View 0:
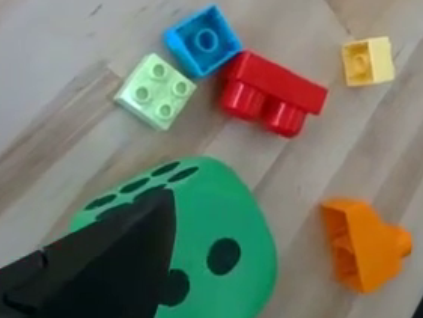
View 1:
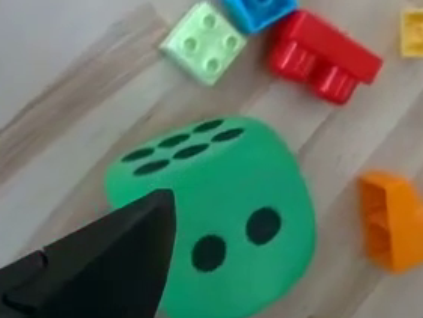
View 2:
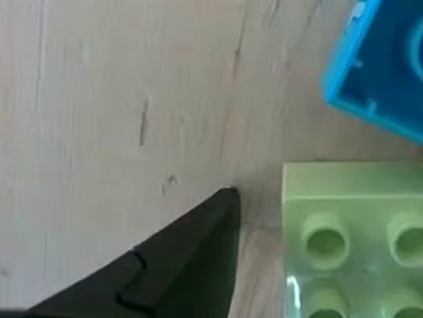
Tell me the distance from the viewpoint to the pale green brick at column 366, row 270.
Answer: 8.6 cm.
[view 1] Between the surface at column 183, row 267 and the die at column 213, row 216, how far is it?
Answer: 2.4 cm.
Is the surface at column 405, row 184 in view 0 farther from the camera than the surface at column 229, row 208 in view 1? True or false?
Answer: True.
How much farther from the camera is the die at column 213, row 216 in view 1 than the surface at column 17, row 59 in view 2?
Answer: 10.9 cm.
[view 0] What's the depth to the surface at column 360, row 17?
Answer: 35.3 cm.
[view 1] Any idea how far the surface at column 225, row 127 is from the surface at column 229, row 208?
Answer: 4.9 cm.
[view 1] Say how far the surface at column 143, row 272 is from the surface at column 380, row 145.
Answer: 27.1 cm.
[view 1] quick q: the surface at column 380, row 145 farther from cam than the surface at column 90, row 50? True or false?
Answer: True.
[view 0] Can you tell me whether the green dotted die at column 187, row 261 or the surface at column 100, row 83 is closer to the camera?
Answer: The green dotted die at column 187, row 261.
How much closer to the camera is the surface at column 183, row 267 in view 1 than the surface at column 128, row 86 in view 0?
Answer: 6.3 cm.
